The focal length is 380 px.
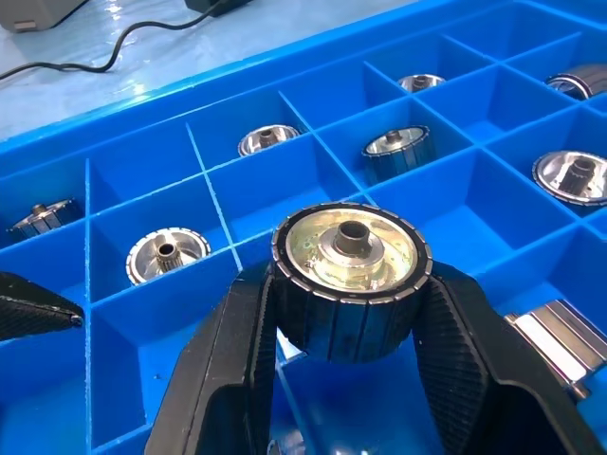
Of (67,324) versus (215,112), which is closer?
(67,324)

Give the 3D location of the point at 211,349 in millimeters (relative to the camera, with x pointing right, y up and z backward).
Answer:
(-15, -21, -63)

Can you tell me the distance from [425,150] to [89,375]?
0.522 ft

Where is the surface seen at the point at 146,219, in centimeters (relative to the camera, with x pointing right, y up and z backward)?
(-6.9, 0.4, -16.9)

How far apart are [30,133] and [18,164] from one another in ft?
0.05

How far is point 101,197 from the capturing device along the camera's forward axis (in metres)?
0.18

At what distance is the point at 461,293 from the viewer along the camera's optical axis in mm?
74

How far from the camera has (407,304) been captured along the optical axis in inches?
3.02

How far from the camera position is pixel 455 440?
0.221 feet

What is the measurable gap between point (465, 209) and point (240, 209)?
0.356 feet

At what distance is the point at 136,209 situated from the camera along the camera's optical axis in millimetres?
165

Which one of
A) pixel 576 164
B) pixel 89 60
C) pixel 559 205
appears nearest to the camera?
pixel 559 205

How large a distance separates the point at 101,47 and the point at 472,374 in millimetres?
500

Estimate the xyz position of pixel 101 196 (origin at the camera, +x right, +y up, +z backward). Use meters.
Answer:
(-0.096, 0.015, -0.180)

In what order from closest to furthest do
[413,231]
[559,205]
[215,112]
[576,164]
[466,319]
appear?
[466,319] → [413,231] → [559,205] → [576,164] → [215,112]

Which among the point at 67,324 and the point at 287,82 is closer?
the point at 67,324

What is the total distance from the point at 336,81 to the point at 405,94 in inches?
1.73

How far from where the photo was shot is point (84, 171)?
7.26 inches

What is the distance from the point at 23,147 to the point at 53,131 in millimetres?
15

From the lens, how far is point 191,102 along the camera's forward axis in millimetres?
188

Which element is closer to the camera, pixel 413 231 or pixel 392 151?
pixel 413 231

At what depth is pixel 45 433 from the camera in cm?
13.5

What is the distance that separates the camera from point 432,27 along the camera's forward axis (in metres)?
0.22
